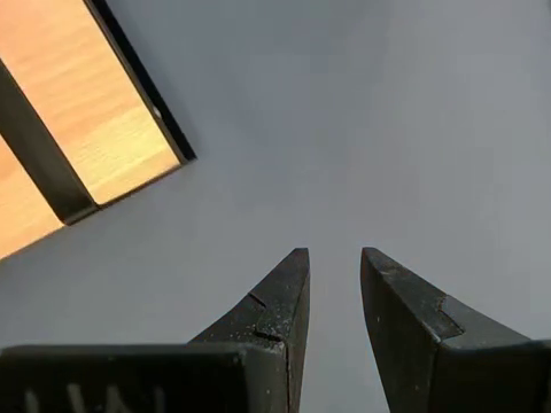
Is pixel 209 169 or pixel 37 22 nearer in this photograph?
pixel 37 22

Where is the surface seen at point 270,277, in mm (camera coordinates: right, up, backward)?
(-1, -16, -84)

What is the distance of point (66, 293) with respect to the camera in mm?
315

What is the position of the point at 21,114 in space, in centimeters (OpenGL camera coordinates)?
(-6.6, 2.4, -10.4)

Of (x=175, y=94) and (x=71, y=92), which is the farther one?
(x=175, y=94)

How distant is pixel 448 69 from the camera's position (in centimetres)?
28.4

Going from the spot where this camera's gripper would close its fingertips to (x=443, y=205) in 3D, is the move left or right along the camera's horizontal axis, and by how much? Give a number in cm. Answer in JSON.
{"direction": "right", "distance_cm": 12.2}

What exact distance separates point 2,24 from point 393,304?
0.277m

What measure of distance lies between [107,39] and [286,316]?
0.233m

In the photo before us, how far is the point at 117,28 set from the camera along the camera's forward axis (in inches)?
10.79

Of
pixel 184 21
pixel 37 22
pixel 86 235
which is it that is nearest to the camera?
pixel 37 22

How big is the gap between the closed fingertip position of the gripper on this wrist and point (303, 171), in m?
0.196

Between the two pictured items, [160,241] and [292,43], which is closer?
[292,43]

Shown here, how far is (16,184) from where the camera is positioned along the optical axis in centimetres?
25.4

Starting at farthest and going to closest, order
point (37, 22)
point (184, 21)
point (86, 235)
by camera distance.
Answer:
point (86, 235) > point (184, 21) > point (37, 22)

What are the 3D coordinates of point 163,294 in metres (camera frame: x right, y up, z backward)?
(-0.091, -0.072, -0.317)

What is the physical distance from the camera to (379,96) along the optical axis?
288 millimetres

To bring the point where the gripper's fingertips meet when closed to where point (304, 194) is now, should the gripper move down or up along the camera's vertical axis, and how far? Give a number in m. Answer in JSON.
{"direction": "up", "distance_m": 0.029}

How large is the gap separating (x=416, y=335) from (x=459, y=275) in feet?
0.941

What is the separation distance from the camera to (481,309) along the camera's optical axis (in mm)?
324

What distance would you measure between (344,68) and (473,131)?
118mm

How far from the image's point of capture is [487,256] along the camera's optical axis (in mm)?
314

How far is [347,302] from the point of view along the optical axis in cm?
32.1

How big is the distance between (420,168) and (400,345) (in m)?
0.250

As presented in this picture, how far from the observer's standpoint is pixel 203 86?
0.285 metres

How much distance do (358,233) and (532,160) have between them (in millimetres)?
162

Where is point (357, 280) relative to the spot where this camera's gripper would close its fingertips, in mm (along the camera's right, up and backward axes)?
(50, -45, -209)
